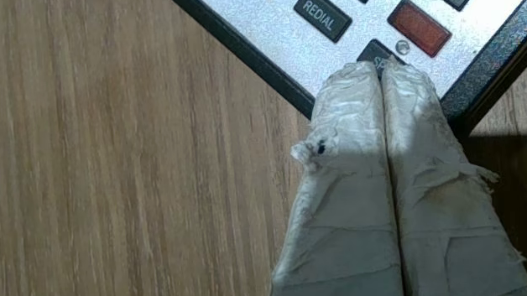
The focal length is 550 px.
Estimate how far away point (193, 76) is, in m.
0.18
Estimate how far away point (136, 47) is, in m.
0.18
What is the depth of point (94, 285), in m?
0.18
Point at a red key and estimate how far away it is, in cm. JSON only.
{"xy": [409, 19], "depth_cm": 12.7}
